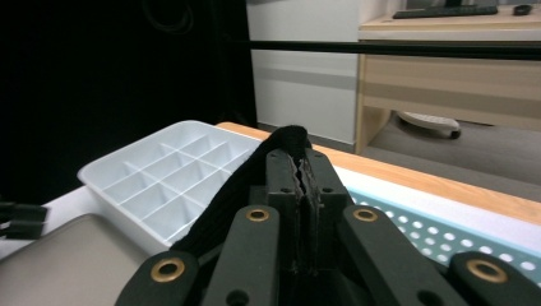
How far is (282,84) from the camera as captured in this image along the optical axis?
1776 mm

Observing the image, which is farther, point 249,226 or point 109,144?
point 109,144

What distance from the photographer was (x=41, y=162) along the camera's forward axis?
1064 millimetres

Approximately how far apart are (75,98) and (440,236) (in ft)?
4.262

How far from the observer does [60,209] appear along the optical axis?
498 mm

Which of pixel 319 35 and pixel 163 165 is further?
pixel 319 35

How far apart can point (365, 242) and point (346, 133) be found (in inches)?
65.70

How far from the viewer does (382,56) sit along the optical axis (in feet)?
4.517

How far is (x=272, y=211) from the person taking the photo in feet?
0.240

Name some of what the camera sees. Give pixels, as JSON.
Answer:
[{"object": "black cloth", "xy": [223, 204]}]

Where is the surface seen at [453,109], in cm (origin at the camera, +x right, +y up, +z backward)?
(86.6, 20.7, -129.7)

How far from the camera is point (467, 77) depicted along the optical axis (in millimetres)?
1206

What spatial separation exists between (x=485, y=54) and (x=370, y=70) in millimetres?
600

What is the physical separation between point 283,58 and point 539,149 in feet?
5.022

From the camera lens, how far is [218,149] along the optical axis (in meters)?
0.534

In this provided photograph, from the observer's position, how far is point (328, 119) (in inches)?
66.67

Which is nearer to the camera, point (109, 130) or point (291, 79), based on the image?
point (109, 130)

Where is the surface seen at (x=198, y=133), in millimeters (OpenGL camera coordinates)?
(-151, 42, -589)
